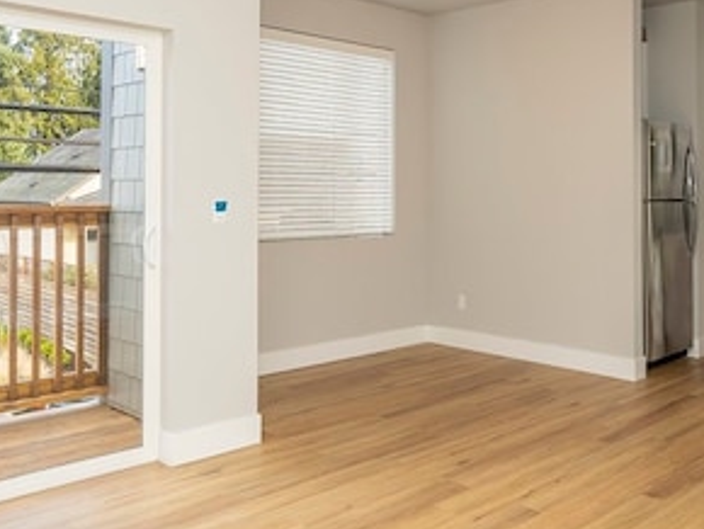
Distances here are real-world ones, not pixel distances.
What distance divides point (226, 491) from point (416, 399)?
1783 millimetres

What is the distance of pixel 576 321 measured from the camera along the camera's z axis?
5737 mm

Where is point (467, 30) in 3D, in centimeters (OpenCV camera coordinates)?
(98, -198, 634)

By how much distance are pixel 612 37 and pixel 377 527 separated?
389 centimetres

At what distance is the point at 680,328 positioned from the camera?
19.6 feet

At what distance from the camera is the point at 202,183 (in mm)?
3826

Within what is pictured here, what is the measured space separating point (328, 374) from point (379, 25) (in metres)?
2.87

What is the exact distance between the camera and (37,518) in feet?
10.6

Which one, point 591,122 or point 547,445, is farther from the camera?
point 591,122

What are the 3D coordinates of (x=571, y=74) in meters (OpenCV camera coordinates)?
(1.64, -1.43, 5.61)

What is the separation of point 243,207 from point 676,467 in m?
2.48

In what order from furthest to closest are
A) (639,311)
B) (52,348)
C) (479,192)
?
1. (479,192)
2. (639,311)
3. (52,348)

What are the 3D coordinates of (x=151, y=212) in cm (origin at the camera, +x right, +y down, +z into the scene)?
(-97, -26, 379)

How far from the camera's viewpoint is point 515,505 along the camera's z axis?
3.28 meters

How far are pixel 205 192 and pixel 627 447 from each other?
252 centimetres

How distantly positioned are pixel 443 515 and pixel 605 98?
3448 mm

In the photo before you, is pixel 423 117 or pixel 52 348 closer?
pixel 52 348

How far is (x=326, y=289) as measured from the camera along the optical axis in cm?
606

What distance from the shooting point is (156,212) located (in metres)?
3.79

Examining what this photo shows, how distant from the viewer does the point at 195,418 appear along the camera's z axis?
153 inches

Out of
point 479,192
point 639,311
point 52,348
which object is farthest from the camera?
point 479,192

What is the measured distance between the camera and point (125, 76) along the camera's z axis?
3.71 metres
